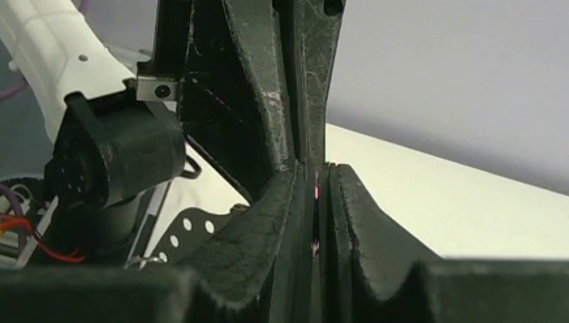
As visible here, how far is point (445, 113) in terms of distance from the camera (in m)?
0.73

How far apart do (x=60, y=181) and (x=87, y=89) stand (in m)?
0.07

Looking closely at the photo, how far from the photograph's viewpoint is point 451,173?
73.5 centimetres

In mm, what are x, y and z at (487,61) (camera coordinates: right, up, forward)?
(253, 123, 677)

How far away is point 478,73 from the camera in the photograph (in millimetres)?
690

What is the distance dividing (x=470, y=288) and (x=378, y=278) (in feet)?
0.14

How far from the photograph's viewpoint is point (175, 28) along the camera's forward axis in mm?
210

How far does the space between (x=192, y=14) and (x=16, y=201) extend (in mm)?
369

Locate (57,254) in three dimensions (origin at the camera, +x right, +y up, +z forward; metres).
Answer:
(-0.177, -0.072, 0.466)

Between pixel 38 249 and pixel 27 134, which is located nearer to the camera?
pixel 38 249

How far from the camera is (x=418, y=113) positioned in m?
0.74

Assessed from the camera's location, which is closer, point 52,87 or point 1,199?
point 52,87

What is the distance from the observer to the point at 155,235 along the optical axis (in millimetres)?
525

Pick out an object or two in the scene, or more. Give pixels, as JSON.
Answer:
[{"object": "red key", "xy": [317, 186]}]

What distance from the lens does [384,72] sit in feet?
2.31

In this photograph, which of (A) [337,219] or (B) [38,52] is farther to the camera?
(B) [38,52]

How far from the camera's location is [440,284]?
3.6cm
